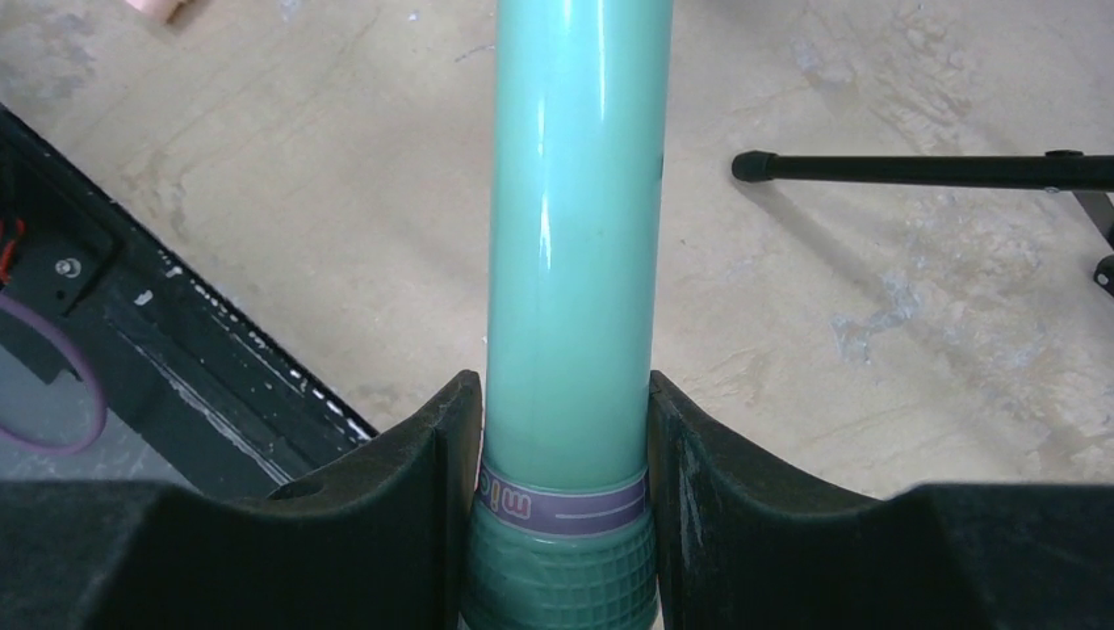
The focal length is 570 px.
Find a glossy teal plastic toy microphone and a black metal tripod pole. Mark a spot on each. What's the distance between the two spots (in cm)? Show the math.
Glossy teal plastic toy microphone: at (562, 524), depth ≈ 10.9 cm
Black metal tripod pole: at (1066, 171), depth ≈ 20.8 cm
Difference in the image plane ≈ 20.7 cm
Depth difference = 20.8 - 10.9 = 9.9 cm
Straight-line distance = sqrt(difference in the image plane^2 + depth difference^2) = sqrt(20.7^2 + 9.9^2) = 22.9 cm
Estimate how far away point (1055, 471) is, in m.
0.342
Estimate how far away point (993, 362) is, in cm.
34.1
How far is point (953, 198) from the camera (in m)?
0.338
